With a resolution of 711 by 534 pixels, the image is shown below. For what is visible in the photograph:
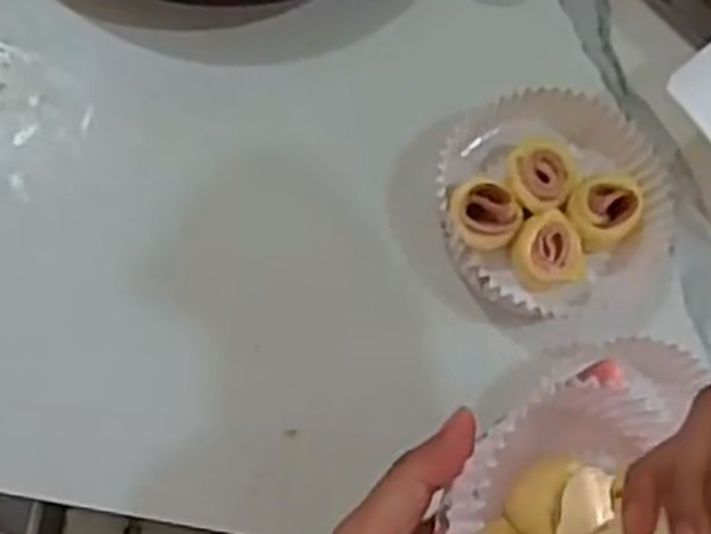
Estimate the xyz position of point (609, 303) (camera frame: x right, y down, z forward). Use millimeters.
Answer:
(113, 16, 474)

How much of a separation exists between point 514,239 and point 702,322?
0.311ft

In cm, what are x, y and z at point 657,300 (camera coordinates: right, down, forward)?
(13.6, 1.5, 47.8)

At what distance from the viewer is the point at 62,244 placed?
47.1 centimetres

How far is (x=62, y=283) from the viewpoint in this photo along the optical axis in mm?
468

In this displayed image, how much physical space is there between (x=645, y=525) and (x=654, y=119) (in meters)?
0.283

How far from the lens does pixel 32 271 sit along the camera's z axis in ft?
1.527

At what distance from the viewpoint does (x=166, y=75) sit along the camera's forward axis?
0.486 m

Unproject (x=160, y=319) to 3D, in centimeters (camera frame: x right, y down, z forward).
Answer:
(-8.1, 2.4, 47.2)

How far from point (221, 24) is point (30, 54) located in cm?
7.8

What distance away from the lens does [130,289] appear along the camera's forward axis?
473 millimetres

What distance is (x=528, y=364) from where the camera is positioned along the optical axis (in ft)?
1.503

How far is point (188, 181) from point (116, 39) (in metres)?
0.064

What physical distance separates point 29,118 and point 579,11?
0.243m

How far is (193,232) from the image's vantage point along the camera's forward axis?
481 millimetres

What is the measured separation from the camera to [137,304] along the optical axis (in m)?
0.472

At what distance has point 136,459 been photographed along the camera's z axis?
45.5 centimetres

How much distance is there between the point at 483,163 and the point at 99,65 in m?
0.165
